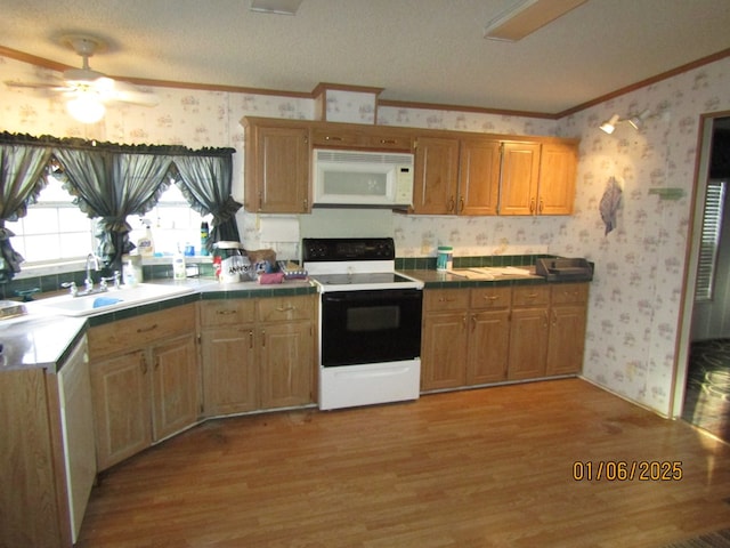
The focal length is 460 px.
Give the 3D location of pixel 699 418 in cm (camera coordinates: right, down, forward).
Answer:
(241, 104, 333)

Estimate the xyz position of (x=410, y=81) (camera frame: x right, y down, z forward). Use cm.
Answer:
(33, -142, 341)

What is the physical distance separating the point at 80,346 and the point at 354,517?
1.56 metres

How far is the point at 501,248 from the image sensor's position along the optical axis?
4406mm

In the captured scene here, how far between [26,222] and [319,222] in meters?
1.98

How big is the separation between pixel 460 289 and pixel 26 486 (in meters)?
2.86

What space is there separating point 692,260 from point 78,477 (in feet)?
12.6

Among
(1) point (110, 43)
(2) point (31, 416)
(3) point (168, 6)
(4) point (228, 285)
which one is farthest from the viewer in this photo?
(4) point (228, 285)

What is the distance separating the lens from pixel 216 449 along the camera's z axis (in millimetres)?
2840

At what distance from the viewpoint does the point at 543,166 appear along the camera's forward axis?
4074 millimetres

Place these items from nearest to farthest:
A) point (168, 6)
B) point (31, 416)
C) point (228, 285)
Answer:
point (31, 416), point (168, 6), point (228, 285)

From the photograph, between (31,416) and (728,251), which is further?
(728,251)

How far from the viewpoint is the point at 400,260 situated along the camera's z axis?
13.6ft

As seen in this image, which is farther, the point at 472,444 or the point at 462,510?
the point at 472,444

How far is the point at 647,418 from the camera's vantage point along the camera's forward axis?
335 cm

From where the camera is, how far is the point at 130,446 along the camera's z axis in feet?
8.67

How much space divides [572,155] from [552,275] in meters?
1.16

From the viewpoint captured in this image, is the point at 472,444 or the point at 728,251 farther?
the point at 728,251

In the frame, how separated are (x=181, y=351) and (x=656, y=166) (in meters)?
3.59

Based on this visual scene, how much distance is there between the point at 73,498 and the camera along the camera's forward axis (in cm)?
195

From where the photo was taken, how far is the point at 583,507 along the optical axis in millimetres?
2354

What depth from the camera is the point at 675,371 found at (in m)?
3.31

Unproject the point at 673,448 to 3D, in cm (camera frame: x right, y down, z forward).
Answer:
(196, 111, 294)
